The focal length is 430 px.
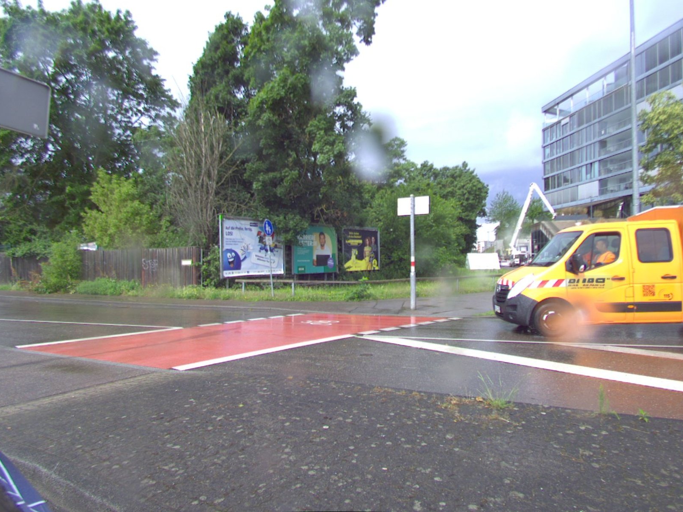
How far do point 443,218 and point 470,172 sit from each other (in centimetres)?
4656

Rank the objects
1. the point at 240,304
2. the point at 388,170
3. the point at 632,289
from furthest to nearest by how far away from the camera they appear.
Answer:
the point at 388,170
the point at 240,304
the point at 632,289

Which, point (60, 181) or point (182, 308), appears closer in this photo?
point (182, 308)

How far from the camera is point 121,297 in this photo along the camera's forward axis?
18645mm

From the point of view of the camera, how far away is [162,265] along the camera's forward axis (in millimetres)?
18650

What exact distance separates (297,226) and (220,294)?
5190 mm

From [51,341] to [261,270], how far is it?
12205 millimetres

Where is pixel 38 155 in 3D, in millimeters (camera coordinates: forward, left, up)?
(31559, 22574, 7240)

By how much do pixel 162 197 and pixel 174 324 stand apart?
7777mm

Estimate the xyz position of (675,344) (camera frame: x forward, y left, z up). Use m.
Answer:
(7.71, -6.03, -1.56)

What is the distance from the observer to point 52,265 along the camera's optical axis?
1994cm

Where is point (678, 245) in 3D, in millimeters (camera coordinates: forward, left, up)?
(7939, -6249, 201)

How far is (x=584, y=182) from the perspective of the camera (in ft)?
225

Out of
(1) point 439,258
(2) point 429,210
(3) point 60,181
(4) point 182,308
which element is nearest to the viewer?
(2) point 429,210

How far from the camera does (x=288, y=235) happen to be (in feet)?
63.8

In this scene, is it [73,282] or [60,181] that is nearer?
[73,282]

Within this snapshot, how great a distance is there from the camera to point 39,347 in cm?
738

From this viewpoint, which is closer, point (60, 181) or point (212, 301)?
point (212, 301)

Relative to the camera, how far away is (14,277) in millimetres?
23089

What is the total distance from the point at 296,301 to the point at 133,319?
28.3 ft

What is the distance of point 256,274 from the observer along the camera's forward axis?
19.7 meters

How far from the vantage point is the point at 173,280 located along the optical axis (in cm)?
1831

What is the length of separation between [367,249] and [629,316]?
19.4 m
